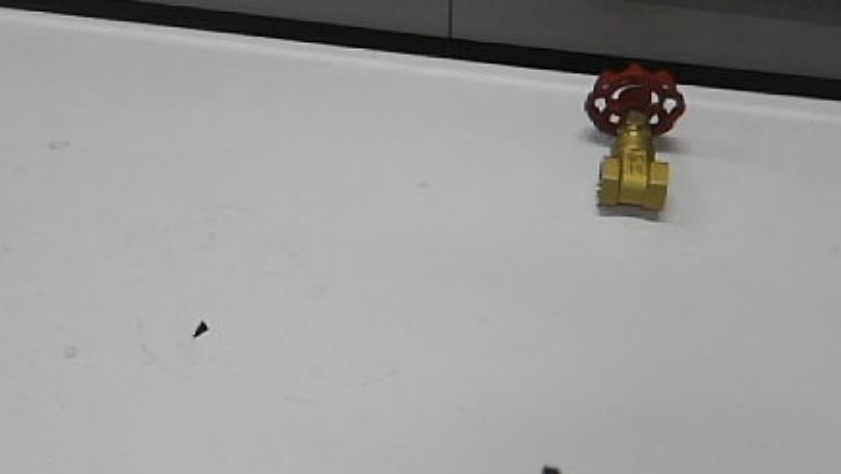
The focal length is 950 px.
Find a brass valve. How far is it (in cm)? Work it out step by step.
Pixel: (637, 105)
Edge pixels: (626, 204), (638, 67)
Size in the image = √((638 - 626)² + (204 - 67)²) = 138 px
Physical size ≈ 7.2 cm
Distance = focal length · physical size / size in the image = 950 · 7.2 / 138 = 49.6 cm
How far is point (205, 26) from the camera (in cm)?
55.8
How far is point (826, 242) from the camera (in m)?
0.482
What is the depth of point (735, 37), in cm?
54.5
